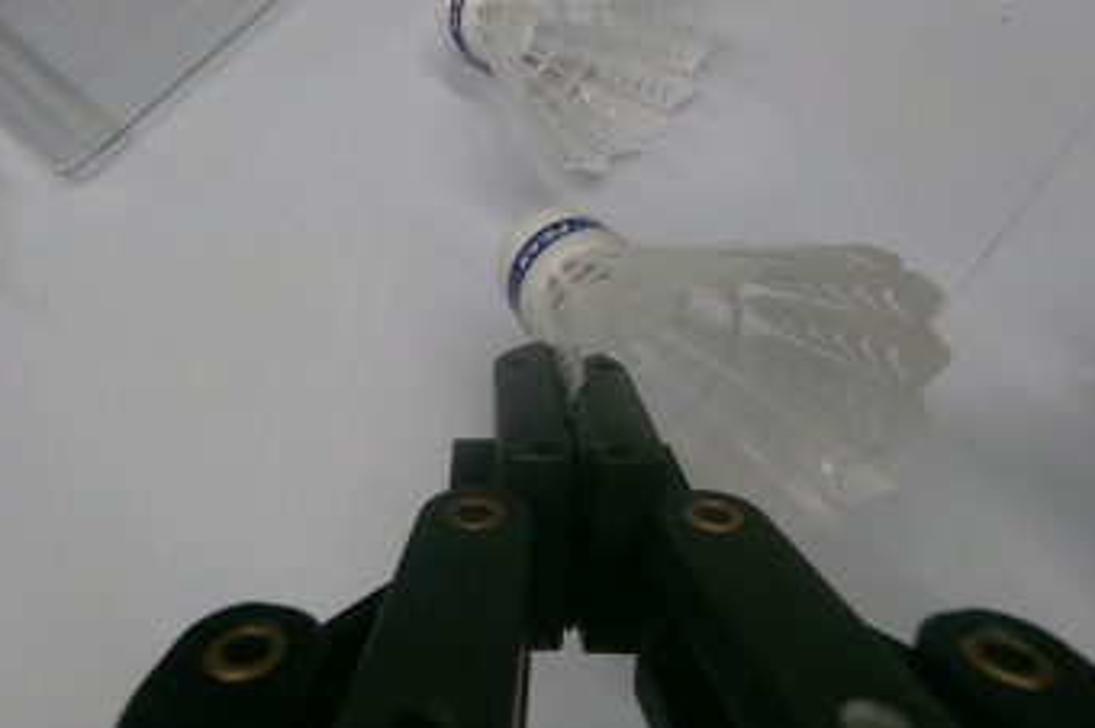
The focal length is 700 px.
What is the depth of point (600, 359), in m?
0.112
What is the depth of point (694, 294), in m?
0.130
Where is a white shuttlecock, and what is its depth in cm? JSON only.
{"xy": [742, 330], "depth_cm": 13.1}
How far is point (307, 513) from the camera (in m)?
0.174
